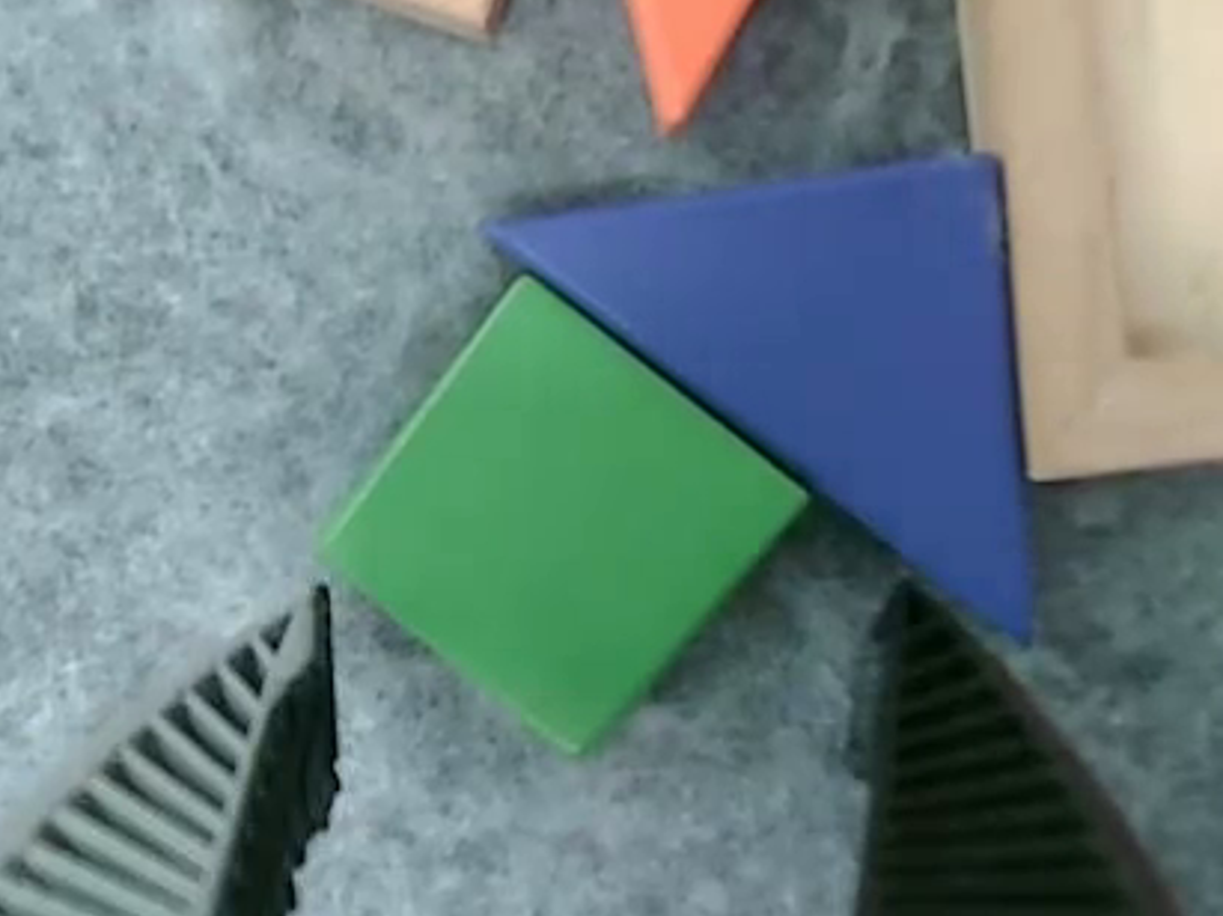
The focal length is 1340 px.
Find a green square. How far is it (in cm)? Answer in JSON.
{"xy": [560, 513], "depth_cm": 13.3}
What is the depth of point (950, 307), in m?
0.128
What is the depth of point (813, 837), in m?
0.143
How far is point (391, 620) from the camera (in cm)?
14.6
